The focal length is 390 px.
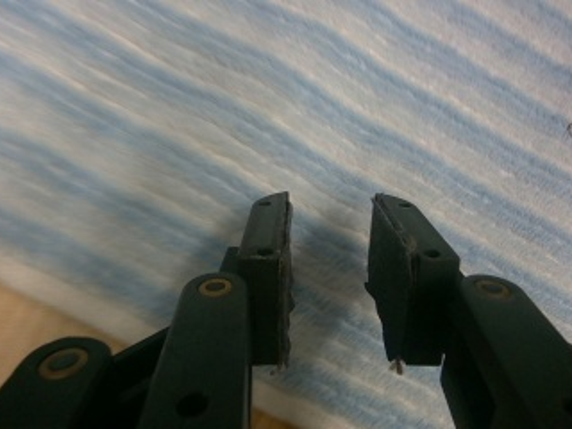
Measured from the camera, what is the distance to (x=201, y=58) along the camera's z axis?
140 mm

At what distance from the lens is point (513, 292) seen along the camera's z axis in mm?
69

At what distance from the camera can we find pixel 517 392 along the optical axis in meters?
0.050

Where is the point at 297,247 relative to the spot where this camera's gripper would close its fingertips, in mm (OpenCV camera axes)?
(-8, 5, 29)

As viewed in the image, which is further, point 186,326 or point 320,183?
point 320,183

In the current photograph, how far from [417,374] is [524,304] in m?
0.089

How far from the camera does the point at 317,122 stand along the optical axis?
0.143 m

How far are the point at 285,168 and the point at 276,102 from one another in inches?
0.96

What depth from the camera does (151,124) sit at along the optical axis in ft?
0.452

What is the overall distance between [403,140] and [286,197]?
0.216ft

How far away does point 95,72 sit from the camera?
5.38 inches

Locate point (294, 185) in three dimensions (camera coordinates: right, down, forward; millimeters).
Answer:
(3, -11, 143)

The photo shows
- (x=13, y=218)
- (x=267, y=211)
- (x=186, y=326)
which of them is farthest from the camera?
(x=13, y=218)

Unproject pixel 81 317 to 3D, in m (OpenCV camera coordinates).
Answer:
(-0.070, 0.035, 0.134)

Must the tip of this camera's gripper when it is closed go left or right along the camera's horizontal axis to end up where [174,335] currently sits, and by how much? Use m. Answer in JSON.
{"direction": "left", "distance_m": 0.030}

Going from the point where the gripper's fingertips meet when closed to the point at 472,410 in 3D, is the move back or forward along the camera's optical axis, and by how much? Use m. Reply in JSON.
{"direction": "back", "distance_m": 0.048}

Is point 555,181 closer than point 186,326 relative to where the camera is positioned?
No

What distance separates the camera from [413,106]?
0.481 feet

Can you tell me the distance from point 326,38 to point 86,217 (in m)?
0.107

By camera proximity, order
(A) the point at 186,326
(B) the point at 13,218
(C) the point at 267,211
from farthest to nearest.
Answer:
(B) the point at 13,218 → (C) the point at 267,211 → (A) the point at 186,326

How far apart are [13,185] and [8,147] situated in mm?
13

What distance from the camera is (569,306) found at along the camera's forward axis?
5.79 inches

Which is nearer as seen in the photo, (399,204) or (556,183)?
(399,204)

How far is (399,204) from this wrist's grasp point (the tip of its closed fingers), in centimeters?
2.5

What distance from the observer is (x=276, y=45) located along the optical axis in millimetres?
142

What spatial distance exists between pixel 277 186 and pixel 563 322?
12.3 centimetres

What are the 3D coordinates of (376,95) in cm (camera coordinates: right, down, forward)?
(3.4, -4.5, 14.6)
